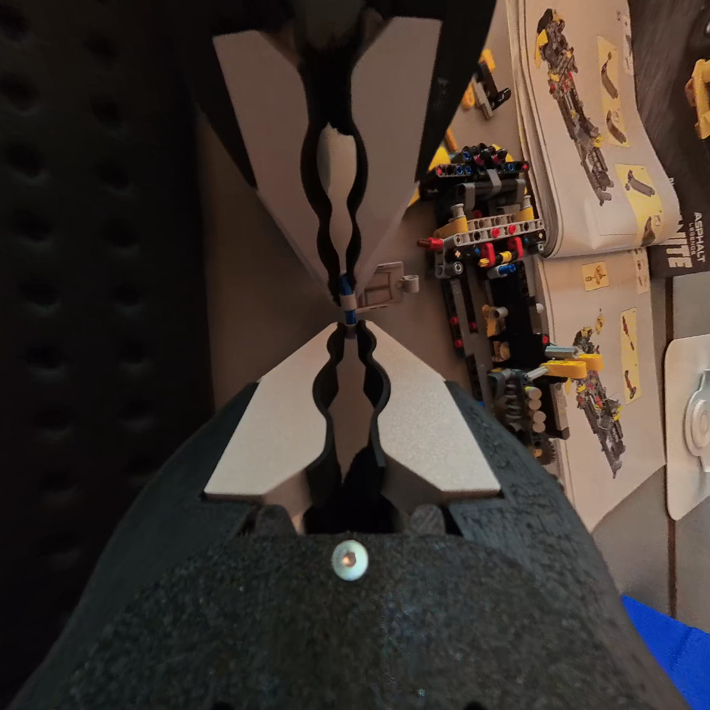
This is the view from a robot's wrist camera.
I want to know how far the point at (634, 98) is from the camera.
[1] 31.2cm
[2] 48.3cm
[1]
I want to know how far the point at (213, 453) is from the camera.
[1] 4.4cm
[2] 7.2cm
[2]
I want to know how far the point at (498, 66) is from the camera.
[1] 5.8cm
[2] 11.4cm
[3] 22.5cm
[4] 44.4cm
[3]
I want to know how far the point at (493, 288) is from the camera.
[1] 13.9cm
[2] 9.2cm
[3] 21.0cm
[3]
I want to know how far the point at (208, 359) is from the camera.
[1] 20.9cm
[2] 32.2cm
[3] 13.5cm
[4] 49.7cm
[3]
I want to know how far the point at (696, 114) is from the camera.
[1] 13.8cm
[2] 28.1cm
[2]
